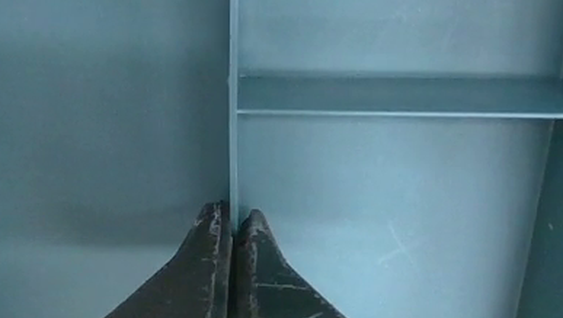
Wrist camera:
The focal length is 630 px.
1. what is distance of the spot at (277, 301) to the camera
About 0.090 metres.
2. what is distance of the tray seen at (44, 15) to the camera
About 0.143 metres.
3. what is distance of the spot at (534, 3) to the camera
About 0.144 metres.
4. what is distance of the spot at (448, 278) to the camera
About 0.170 metres.
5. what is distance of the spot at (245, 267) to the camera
About 0.107 metres.
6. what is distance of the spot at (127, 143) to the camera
About 0.155 metres.
